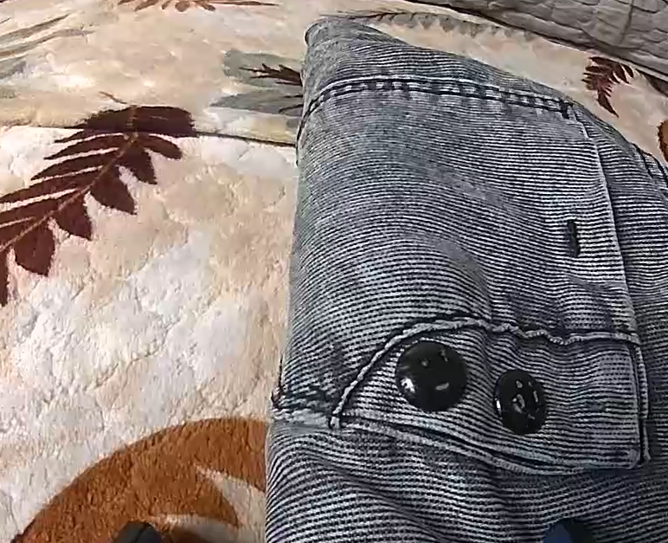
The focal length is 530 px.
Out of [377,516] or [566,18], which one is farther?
[566,18]

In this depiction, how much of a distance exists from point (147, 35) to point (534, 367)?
0.318m

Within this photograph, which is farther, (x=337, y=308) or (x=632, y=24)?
(x=632, y=24)

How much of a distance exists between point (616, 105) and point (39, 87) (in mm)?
437

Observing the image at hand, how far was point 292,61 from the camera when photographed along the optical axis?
0.314m

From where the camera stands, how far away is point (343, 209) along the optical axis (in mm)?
133

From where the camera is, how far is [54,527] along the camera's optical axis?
0.107m

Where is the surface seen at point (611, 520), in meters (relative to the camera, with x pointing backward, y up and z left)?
(-0.097, -0.053, -0.063)

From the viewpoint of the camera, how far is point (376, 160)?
0.142 meters

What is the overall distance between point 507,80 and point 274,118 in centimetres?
12.0

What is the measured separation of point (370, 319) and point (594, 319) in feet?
0.192

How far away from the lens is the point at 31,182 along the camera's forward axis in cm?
19.2

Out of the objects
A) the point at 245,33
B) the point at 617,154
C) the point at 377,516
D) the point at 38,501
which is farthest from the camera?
the point at 245,33

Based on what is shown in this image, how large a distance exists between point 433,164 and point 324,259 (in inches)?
1.71

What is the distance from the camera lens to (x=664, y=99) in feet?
1.531

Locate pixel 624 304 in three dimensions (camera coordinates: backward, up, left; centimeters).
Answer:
(-12.7, -0.6, -7.7)

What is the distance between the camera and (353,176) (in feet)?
0.456

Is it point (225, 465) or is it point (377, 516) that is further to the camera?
point (225, 465)

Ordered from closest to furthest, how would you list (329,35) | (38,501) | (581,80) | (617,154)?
(38,501) → (617,154) → (329,35) → (581,80)

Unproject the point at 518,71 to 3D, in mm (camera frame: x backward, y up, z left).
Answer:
(-396, 170, -146)

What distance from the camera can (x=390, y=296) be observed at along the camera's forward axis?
11.5 cm

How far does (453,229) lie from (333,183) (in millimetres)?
34

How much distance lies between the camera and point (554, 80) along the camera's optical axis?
405 mm
